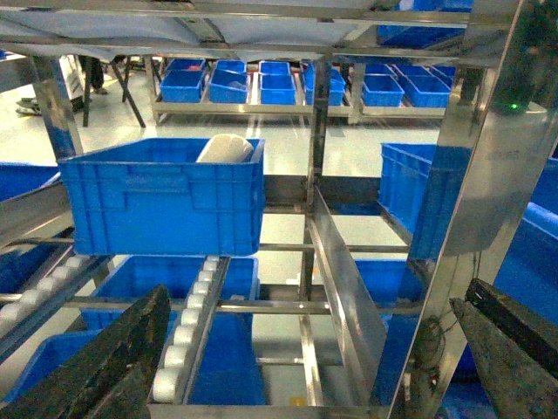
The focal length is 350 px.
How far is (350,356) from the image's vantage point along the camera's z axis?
0.427 meters

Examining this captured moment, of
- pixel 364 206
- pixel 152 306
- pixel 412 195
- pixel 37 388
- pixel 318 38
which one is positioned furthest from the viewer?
pixel 364 206

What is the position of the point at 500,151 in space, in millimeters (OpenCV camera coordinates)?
(100, -31, 164)

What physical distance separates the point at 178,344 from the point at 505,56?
404 millimetres

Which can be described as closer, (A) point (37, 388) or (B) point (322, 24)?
(A) point (37, 388)

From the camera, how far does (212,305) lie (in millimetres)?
506

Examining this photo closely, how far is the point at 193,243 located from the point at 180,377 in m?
0.262

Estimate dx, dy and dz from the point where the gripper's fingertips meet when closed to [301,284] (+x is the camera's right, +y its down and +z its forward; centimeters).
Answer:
(3.8, 20.2, 109.1)

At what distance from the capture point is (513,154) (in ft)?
0.539

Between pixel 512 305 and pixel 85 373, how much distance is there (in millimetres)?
95

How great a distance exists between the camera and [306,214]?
0.947m

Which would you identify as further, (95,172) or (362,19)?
(95,172)

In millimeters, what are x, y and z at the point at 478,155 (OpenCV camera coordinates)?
(90, -29, 166)

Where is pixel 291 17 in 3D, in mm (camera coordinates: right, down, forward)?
(5, -225, 392)

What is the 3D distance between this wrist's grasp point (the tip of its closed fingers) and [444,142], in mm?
134

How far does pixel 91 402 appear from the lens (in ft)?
0.218

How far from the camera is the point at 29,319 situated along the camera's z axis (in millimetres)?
459

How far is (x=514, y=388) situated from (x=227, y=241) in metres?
0.538

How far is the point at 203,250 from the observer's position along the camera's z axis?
23.55 inches

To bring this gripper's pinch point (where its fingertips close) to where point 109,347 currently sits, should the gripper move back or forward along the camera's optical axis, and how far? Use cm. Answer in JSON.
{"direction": "back", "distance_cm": 2.7}

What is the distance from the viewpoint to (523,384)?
0.259 feet

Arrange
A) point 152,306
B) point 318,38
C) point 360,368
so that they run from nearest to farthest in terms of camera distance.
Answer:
point 152,306
point 360,368
point 318,38

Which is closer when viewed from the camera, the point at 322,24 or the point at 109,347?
the point at 109,347

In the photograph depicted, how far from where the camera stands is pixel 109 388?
0.071 m

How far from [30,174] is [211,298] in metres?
0.847

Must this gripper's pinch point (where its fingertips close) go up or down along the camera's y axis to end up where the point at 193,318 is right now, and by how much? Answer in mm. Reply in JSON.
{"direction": "down", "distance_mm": 109}

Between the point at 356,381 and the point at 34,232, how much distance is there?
756mm
